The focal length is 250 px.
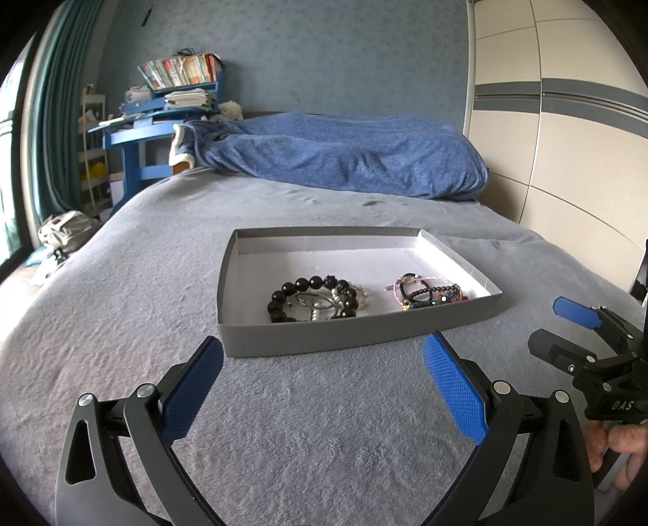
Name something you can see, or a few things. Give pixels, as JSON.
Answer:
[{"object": "cream panelled wardrobe", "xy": [567, 162]}, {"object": "teal curtain", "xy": [53, 121]}]

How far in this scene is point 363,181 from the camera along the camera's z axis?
0.94 metres

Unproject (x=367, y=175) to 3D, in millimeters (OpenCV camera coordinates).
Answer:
(172, -366, 936)

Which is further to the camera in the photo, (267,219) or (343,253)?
(267,219)

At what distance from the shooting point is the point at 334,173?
929 millimetres

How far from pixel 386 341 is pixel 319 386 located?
0.07 meters

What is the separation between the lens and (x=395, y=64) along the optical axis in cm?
137.0

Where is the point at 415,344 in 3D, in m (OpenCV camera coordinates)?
(0.083, 0.070, 0.209)

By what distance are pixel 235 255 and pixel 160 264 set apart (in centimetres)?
10.9

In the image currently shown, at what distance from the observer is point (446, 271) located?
1.078ft

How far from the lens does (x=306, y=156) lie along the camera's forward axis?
36.28 inches

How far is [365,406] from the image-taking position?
15.1 centimetres

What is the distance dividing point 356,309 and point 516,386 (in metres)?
0.18

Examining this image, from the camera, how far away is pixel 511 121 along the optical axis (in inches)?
44.28

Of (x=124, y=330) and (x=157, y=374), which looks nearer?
(x=157, y=374)

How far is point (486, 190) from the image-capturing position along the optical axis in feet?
4.98

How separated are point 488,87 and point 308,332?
7.335 feet

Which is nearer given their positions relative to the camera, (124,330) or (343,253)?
(124,330)
